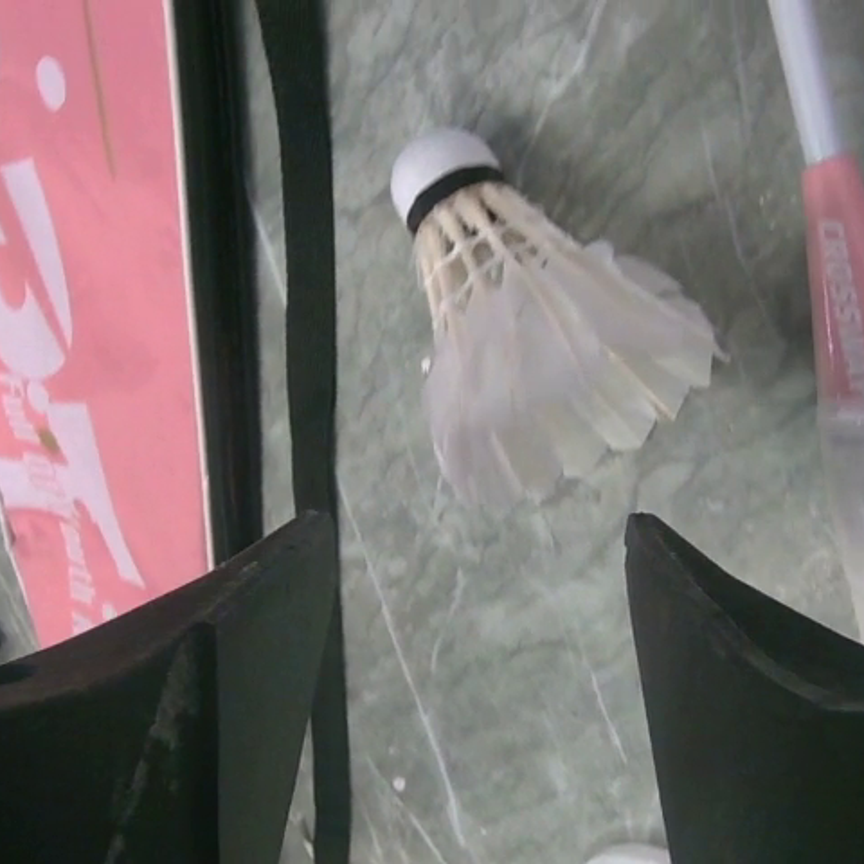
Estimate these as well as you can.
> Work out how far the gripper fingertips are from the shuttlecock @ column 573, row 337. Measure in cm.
About 4.0 cm.
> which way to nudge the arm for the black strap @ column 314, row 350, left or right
From what I can see, left.
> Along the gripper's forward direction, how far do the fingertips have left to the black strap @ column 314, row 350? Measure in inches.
About 3.8 in along the axis.
